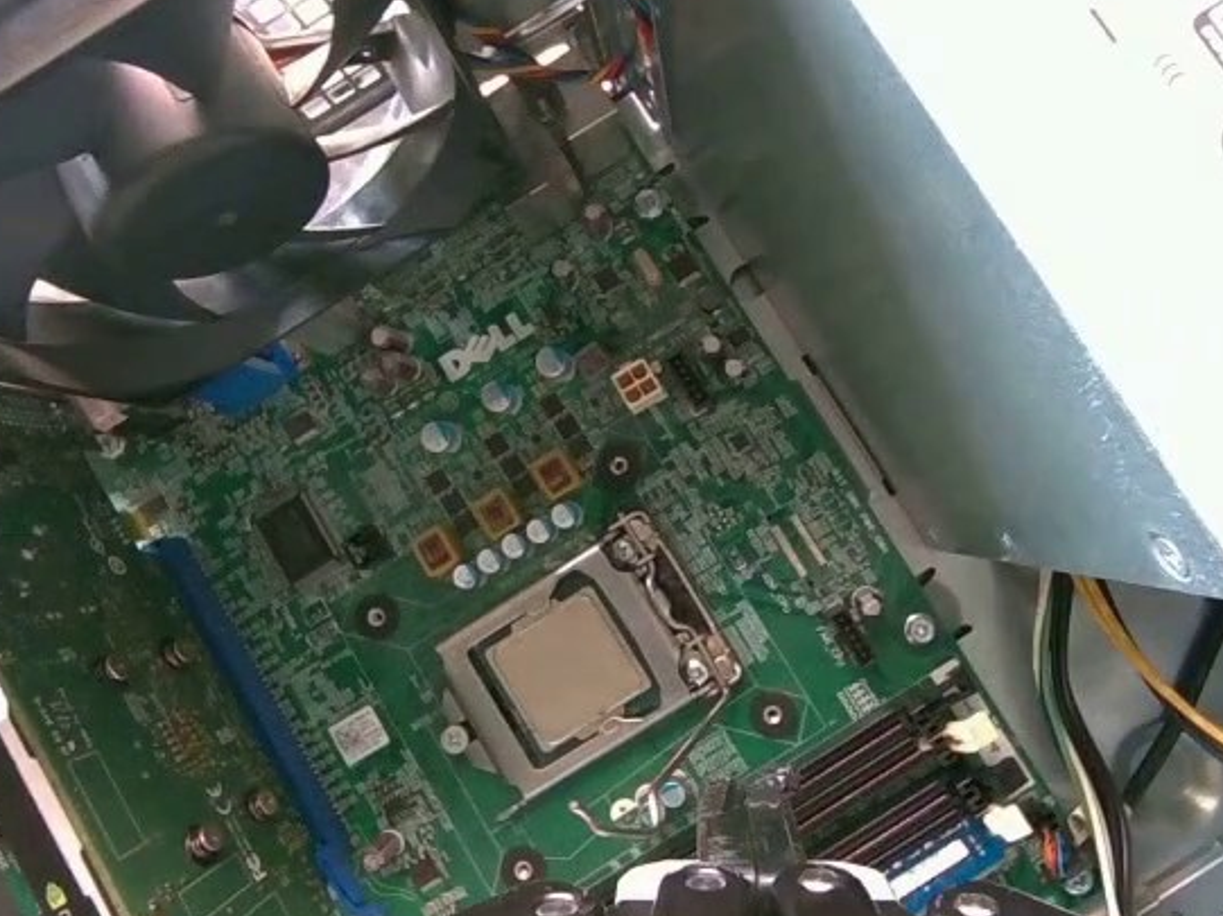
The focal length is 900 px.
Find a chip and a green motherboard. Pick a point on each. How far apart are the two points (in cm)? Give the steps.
Chip: at (295, 537), depth ≈ 23.7 cm
Green motherboard: at (385, 647), depth ≈ 23.5 cm
Gap in the image plane ≈ 3.8 cm
Depth gap = 23.7 − 23.5 = 0.2 cm
Straight-line distance = √(gap in the image plane² + depth gap²) = √(3.8² + 0.2²) = 3.8 cm
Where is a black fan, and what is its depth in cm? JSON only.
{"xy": [154, 168], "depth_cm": 12.8}
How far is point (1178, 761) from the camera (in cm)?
23.6
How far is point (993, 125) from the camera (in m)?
0.10
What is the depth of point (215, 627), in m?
0.23
